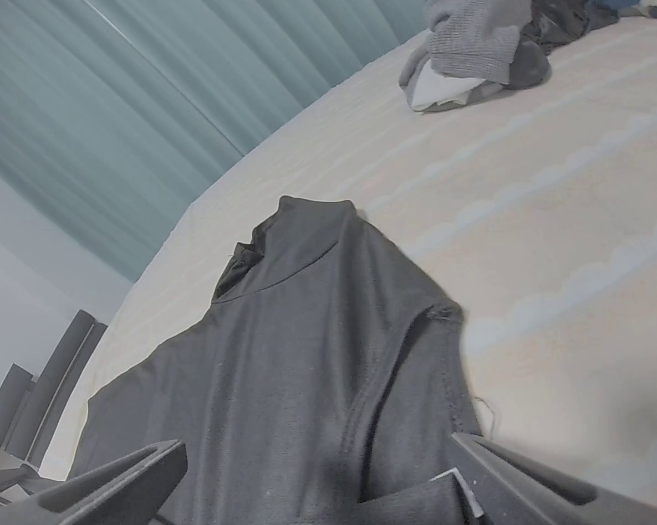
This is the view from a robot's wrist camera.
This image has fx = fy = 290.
Question: What's the depth to the spot at pixel (561, 246) (inches)? Roughly is fine. Digits only.
Answer: 5

Question: How far away does the spot at pixel (223, 275) sit from the point where this was shot (inches)? Roughly is fine. Digits only.
Answer: 12

Question: the spot at pixel (353, 159) or the spot at pixel (113, 132) nearer to camera
Answer: spot at pixel (353, 159)

Question: Next: the spot at pixel (127, 428) or the spot at pixel (355, 246), which is closer to the camera?
Answer: spot at pixel (355, 246)

Question: What's the range from the camera to the spot at pixel (206, 232) (inches)? Roughly is fine. Digits only.
Answer: 26

Question: Estimate the distance that separates the spot at pixel (206, 232) and the spot at pixel (223, 275). (Unit: inches) Roughly is fine. Digits only.
Answer: 16

Question: If I drew a straight line from the spot at pixel (353, 159) to the spot at pixel (113, 132), how long would it be (inches)? Roughly is fine. Digits only.
Answer: 76

Question: Between the spot at pixel (355, 246) and the spot at pixel (561, 246), how far is it (inches)? Roughly is fine. Digits only.
Answer: 5

